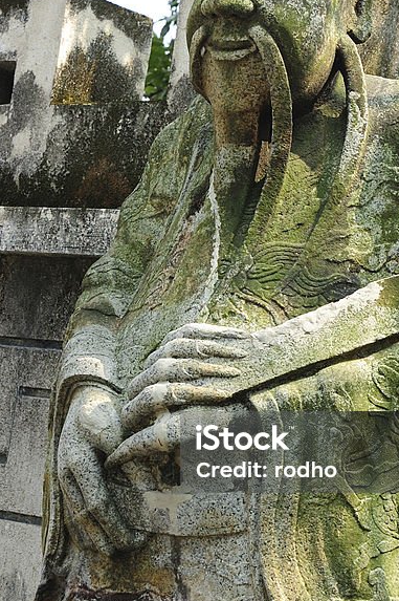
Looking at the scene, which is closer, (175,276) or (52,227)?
(175,276)

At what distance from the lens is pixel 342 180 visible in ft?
13.1

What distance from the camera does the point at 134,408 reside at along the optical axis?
3868 millimetres

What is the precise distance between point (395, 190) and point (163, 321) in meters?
0.73

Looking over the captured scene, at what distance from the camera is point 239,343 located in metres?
3.77

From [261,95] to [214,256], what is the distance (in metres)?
0.45

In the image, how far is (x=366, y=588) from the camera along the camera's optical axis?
12.1 feet

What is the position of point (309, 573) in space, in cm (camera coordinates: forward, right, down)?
(370, 27, 67)

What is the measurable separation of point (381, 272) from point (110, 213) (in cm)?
195

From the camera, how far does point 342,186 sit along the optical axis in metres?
4.00

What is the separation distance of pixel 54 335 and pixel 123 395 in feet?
6.64

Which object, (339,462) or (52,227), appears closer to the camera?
(339,462)

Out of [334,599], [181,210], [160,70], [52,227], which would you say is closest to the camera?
[334,599]

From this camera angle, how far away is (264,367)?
12.3 ft

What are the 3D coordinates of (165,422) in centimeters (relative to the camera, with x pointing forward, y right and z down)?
(378, -8, 30)

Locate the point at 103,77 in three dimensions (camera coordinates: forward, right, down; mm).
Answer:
(6249, -400, -926)

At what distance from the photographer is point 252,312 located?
3.92 metres

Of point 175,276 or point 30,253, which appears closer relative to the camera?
point 175,276

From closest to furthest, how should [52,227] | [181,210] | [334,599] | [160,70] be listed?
1. [334,599]
2. [181,210]
3. [52,227]
4. [160,70]

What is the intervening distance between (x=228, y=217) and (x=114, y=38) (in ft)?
7.53

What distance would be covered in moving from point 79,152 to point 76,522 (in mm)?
2405

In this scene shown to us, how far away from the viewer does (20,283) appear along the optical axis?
6.16m

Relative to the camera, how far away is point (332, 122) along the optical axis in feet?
13.4
